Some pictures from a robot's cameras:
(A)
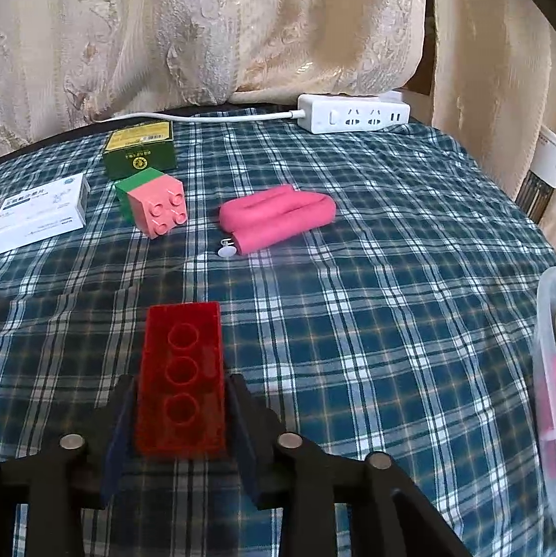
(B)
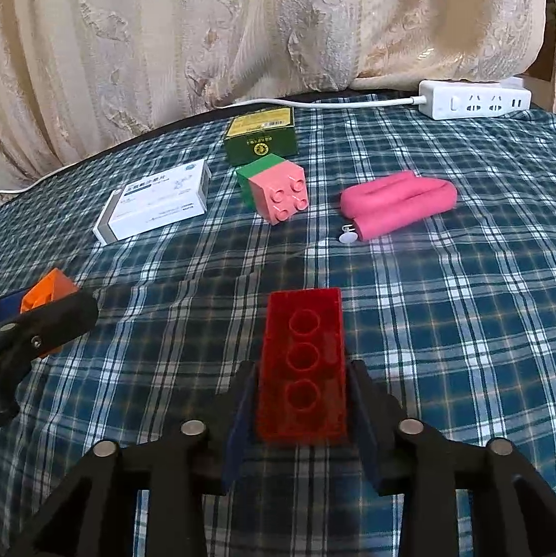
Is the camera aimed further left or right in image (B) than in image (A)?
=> left
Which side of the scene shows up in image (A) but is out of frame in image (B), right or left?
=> right
